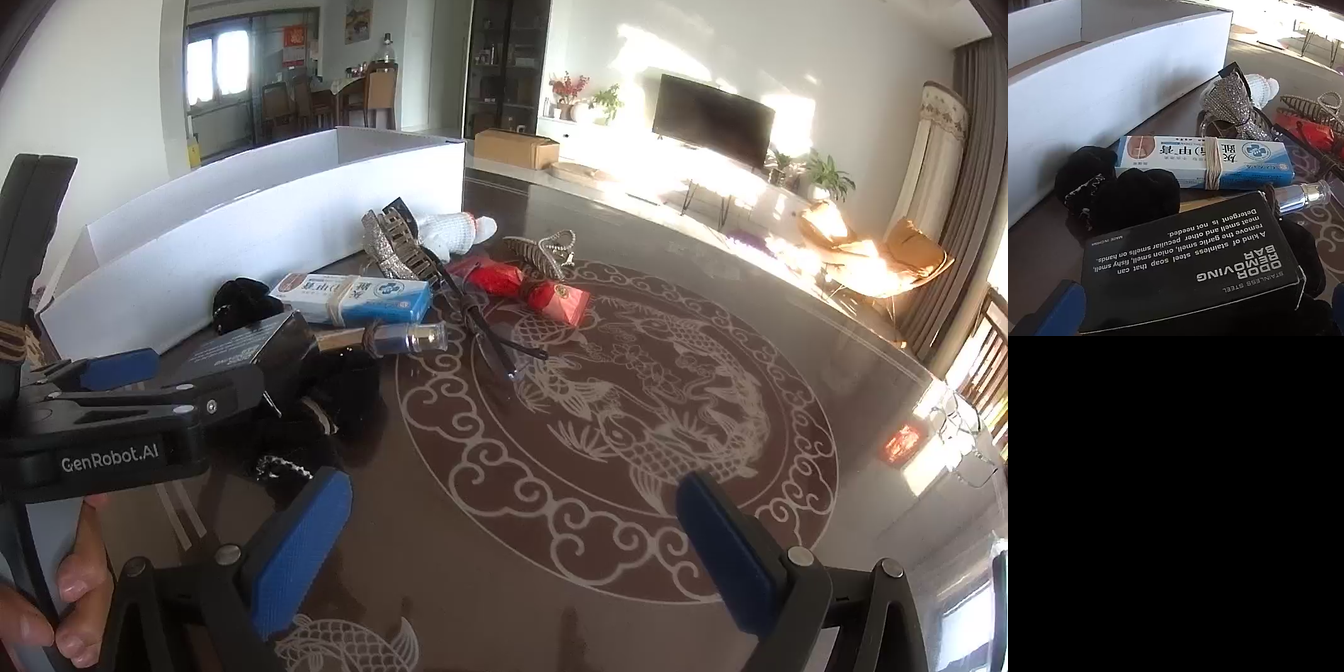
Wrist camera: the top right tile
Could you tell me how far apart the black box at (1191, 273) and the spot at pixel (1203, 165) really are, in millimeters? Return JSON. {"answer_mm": 111}
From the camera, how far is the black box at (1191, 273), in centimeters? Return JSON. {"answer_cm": 12.2}
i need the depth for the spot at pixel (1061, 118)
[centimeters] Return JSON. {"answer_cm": 20.3}
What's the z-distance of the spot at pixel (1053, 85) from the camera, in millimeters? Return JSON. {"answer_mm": 183}
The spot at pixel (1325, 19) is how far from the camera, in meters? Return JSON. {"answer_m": 2.306}
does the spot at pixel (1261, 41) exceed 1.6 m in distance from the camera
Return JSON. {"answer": true}
